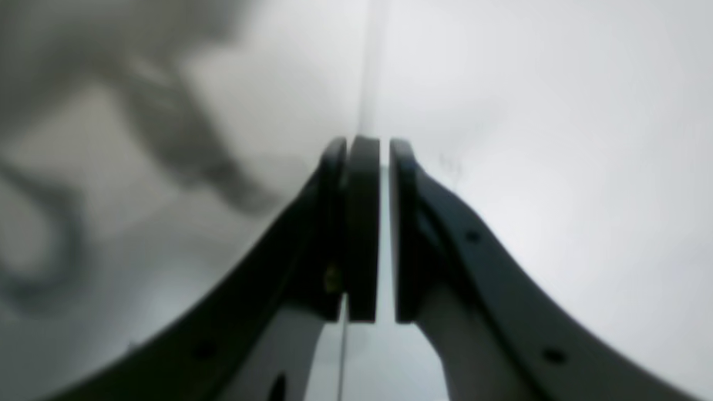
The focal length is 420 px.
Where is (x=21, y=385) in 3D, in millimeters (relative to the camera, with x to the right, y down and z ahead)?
(-131, 73, 170)

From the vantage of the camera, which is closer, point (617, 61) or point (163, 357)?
point (163, 357)

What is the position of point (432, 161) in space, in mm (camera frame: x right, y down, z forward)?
(27, -14, 151)

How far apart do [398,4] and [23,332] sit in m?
0.189

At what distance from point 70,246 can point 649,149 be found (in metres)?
0.217

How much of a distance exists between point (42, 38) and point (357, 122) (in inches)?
4.31

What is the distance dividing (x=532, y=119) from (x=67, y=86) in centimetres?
16.2

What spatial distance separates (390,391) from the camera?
170mm

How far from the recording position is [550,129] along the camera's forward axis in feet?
0.485

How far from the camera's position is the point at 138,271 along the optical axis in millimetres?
164

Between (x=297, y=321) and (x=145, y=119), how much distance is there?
0.110 metres

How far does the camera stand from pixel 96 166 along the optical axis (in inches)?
6.13

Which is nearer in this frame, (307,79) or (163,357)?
(163,357)

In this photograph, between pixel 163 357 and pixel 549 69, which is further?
pixel 549 69

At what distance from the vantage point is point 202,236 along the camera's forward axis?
0.160 metres

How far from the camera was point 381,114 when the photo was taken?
148mm

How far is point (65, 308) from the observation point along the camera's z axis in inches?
6.62

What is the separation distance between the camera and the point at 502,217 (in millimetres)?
155

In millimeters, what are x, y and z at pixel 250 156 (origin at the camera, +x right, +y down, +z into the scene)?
(-38, -16, 153)

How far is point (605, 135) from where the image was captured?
0.148m

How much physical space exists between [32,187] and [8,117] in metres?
0.025
